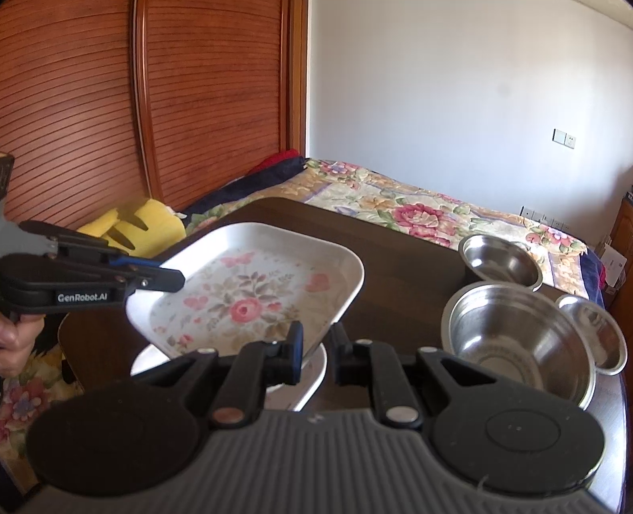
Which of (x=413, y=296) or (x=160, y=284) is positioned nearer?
(x=160, y=284)

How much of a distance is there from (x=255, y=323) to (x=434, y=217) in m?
1.097

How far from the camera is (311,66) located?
77.11 inches

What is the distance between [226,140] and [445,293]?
3.268 feet

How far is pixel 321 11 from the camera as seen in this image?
166.1cm

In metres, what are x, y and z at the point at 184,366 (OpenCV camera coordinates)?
(-0.039, 0.033, 0.077)

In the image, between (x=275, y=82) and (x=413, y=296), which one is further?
(x=275, y=82)

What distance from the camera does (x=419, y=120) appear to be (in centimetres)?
180.4

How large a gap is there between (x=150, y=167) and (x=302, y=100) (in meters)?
1.615

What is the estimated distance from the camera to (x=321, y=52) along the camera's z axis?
1.860 meters

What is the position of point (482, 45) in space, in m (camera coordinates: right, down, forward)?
(1.050, -1.358, 1.286)

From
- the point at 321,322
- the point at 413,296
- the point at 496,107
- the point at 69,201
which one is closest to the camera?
the point at 321,322

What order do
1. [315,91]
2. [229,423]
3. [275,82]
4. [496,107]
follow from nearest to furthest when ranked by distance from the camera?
[229,423]
[275,82]
[496,107]
[315,91]

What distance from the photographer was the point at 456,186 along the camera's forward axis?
1.889 meters

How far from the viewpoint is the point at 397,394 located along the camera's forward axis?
0.206 ft

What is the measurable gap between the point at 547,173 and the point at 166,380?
7.159 ft

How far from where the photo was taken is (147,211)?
0.663 m

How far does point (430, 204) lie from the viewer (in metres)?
1.213

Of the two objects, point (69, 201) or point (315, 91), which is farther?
point (315, 91)

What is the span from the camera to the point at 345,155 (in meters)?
2.236

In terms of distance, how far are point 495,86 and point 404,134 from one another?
761mm

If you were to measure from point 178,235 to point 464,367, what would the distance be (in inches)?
29.85

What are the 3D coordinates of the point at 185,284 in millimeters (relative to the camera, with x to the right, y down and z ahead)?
(-95, 20, 198)
